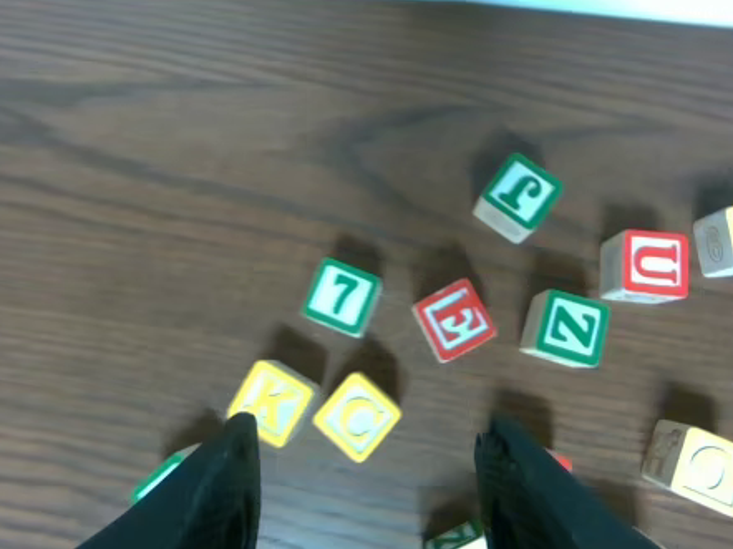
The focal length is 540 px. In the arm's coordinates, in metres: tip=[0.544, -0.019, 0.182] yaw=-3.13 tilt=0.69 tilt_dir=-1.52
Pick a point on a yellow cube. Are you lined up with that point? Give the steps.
Yellow cube: pixel (357, 417)
Going straight down, the gripper lands at: (371, 407)
Error right in the image ≈ -0.006 m
Error up in the image ≈ -0.005 m
Image right, in the arm's axes = (cos(yaw), sin(yaw)) = (cos(-3.13), sin(-3.13)) = (-1.000, -0.012)
Image up, in the arm's axes = (-sin(yaw), cos(yaw)) = (0.012, -1.000)
Move = error right × image right + error up × image up = -0.006 × (-1.000, -0.012) + (-0.005) × (0.012, -1.000) = (0.006, 0.005) m
New position = tip + move = (0.544, -0.019) + (0.006, 0.005) = (0.550, -0.014) m
Distance to move = √(0.006² + 0.005²) = 0.008 m
Lined up (within 0.02 m)? 0.008 < 0.02, so yes
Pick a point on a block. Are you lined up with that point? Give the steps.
Block: pixel (519, 196)
Going straight down, the gripper lands at: (371, 407)
Error right in the image ≈ 0.072 m
Error up in the image ≈ 0.099 m
Image right, in the arm's axes = (cos(yaw), sin(yaw)) = (cos(-3.13), sin(-3.13)) = (-1.000, -0.012)
Image up, in the arm's axes = (-sin(yaw), cos(yaw)) = (0.012, -1.000)
Move = error right × image right + error up × image up = 0.072 × (-1.000, -0.012) + 0.099 × (0.012, -1.000) = (-0.071, -0.100) m
New position = tip + move = (0.544, -0.019) + (-0.071, -0.100) = (0.473, -0.119) m
Distance to move = √((-0.071)² + (-0.100)²) = 0.123 m
Lined up (within 0.02 m)? 0.123 ≥ 0.02, so no
